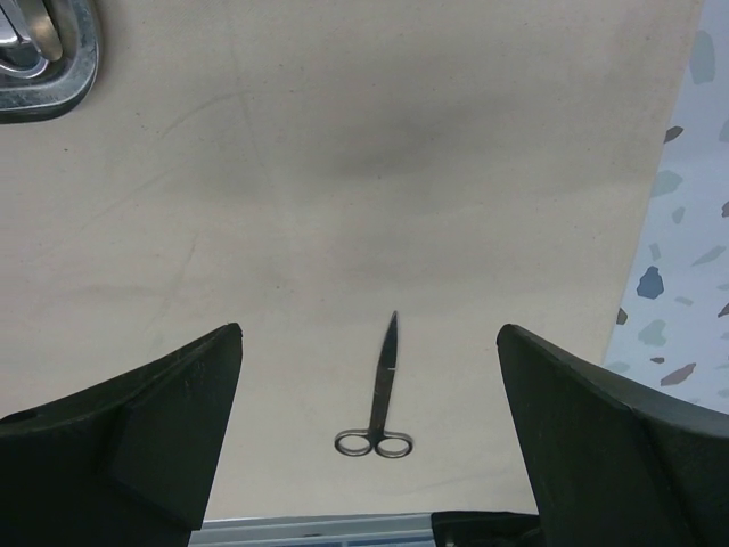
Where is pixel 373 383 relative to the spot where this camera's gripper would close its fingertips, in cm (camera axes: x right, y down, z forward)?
(0.1, 4.2, 11.3)

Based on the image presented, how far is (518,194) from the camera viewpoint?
0.603 ft

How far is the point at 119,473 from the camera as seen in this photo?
78 millimetres

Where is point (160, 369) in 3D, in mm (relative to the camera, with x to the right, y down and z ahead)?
(-48, 20, 100)

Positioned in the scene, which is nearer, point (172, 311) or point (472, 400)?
point (172, 311)

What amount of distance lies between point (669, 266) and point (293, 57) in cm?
19.1

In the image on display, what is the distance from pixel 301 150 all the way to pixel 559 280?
133 millimetres

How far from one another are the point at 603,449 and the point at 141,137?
0.179m

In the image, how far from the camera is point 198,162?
0.176 m

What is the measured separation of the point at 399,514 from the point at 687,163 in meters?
0.328

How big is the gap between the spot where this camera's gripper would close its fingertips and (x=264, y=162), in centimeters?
8.1

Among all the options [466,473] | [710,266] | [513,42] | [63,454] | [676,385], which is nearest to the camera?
[63,454]

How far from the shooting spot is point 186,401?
105 millimetres

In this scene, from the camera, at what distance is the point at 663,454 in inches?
2.56

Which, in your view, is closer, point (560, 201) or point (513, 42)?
point (513, 42)

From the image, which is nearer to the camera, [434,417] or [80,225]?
[80,225]

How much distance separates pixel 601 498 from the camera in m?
0.082

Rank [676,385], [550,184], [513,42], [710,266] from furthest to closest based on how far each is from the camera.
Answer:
[676,385]
[710,266]
[550,184]
[513,42]

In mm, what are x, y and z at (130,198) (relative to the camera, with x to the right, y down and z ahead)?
(-102, -34, 186)

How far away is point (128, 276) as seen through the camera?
0.212 metres

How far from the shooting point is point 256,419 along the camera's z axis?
28.5 centimetres

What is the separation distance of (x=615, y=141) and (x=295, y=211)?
0.129 metres

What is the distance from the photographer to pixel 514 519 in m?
0.363

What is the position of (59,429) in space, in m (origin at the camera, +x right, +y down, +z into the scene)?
(-0.045, 0.021, 0.064)

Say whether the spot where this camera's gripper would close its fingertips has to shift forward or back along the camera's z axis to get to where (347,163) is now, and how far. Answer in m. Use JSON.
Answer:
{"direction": "forward", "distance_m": 0.027}

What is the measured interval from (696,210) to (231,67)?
197 millimetres

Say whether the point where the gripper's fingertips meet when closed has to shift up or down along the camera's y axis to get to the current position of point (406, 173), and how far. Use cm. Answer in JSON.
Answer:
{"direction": "up", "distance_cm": 6.0}
